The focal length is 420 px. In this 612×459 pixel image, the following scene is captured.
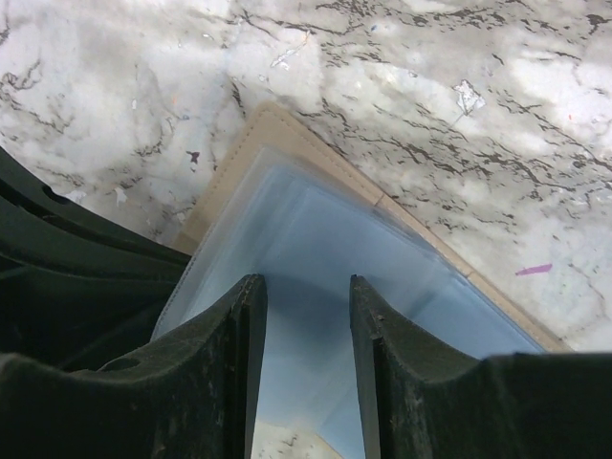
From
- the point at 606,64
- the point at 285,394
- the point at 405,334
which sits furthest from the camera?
the point at 285,394

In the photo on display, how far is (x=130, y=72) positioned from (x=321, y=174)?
0.331ft

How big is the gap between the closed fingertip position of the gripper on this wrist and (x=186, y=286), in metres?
0.043

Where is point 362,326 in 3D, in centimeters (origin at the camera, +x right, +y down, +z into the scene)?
(1.4, 2.4, 10.3)

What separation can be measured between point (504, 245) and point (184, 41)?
152 millimetres

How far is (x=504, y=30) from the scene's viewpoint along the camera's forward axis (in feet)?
0.444

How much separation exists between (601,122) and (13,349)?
194 mm

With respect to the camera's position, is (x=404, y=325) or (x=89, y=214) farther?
(x=89, y=214)

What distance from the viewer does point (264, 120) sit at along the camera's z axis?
0.169 meters

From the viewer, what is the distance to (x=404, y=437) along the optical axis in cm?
5.6

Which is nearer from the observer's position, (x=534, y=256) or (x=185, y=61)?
(x=534, y=256)

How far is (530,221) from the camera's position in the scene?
0.143m

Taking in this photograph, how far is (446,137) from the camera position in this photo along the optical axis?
147 mm

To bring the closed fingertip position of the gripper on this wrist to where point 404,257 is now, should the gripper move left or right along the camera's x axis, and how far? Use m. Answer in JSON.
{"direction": "right", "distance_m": 0.037}

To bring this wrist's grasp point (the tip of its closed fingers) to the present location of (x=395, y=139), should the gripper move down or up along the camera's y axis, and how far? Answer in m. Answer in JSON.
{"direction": "up", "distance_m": 0.053}

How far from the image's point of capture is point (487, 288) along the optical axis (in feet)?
0.497

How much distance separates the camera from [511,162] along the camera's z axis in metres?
0.141

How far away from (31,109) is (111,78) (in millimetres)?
54

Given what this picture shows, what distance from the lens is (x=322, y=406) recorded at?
0.592 ft

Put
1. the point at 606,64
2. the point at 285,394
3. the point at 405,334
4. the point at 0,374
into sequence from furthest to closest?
the point at 285,394 > the point at 606,64 > the point at 405,334 > the point at 0,374

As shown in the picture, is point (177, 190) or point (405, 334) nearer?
point (405, 334)

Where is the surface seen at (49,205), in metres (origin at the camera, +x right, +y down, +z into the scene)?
(-0.080, -0.008, 0.132)

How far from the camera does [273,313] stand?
6.34 inches

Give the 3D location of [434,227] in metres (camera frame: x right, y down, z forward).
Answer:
(0.048, -0.001, 0.154)

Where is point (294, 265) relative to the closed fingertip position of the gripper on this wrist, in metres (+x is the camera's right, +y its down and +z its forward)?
(-0.005, -0.006, 0.006)

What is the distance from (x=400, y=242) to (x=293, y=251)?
4.0 cm

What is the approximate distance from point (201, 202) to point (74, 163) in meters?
0.077
